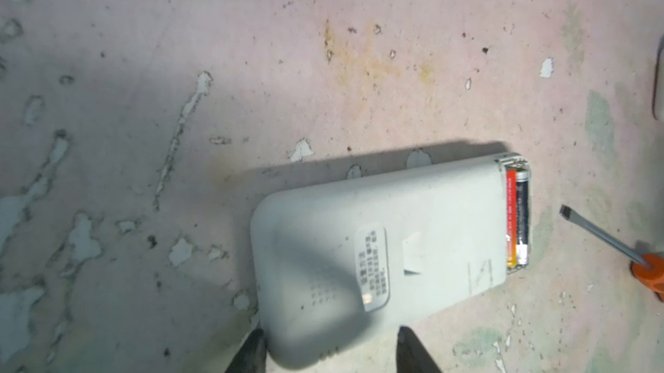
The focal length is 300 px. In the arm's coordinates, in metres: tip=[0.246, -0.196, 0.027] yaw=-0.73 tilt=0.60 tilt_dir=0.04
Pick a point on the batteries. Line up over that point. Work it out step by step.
Batteries: pixel (519, 217)
Going straight down, the gripper lands at: (321, 336)
Gap right in the picture ≈ 0.101 m
Gap up in the picture ≈ 0.026 m
Picture right, in the arm's axes = (cos(yaw), sin(yaw)) = (cos(-0.73), sin(-0.73)) = (0.745, -0.667)
Picture up, in the arm's axes = (-sin(yaw), cos(yaw)) = (0.667, 0.745)
Move = gap right × picture right + gap up × picture up = 0.101 × (0.745, -0.667) + 0.026 × (0.667, 0.745) = (0.093, -0.048) m
Goal = tip + move = (0.246, -0.196) + (0.093, -0.048) = (0.339, -0.244) m
Length of the move = √(0.093² + (-0.048)²) = 0.105 m
Already lined up (within 0.02 m)? 0.105 ≥ 0.02, so no
